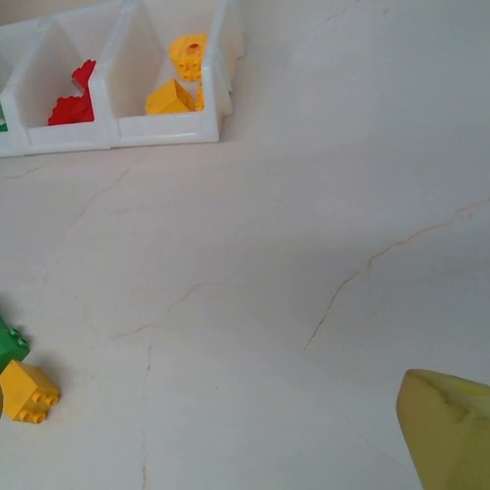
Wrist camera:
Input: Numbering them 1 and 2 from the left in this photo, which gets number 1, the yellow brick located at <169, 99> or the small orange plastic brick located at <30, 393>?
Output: the small orange plastic brick
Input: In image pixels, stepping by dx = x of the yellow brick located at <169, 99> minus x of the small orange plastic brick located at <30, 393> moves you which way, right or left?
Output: right
